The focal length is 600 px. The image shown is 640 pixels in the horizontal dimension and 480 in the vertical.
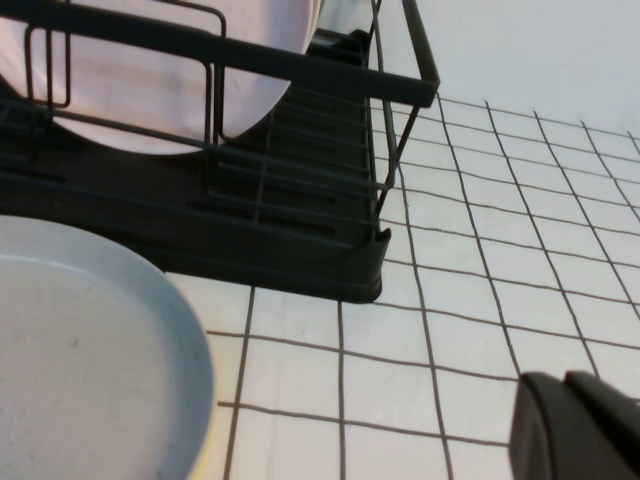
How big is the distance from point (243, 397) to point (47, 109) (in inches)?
7.03

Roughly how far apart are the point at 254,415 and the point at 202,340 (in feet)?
0.133

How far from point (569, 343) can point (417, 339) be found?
3.76 inches

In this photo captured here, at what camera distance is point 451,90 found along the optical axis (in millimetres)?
555

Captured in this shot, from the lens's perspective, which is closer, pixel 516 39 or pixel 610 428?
pixel 610 428

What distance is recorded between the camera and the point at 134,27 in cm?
24.2

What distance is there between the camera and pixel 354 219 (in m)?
0.344

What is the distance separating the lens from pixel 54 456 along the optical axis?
0.762 feet

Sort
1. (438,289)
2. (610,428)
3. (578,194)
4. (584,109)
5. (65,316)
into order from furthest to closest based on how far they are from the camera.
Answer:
(584,109), (578,194), (438,289), (65,316), (610,428)

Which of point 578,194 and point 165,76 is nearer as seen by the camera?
point 165,76

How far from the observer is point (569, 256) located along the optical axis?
0.414 metres

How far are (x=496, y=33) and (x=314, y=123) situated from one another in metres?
0.207

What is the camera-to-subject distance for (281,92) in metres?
0.363

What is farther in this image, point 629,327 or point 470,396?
point 629,327

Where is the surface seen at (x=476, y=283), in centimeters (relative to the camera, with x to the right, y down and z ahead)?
(10.1, 2.2, 37.1)

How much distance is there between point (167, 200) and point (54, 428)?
136 mm

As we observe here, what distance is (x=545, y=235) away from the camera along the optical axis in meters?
0.426

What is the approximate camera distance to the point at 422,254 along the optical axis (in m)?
0.380

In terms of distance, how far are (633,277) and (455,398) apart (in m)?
0.191

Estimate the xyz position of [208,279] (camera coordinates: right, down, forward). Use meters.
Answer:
(-0.055, 0.017, 0.320)

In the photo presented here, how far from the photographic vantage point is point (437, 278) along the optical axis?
0.366m

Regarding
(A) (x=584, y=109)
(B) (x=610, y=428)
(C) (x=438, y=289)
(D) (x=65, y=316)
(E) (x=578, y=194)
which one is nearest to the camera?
(B) (x=610, y=428)

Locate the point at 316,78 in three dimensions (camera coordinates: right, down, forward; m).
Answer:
(0.002, -0.070, 0.251)
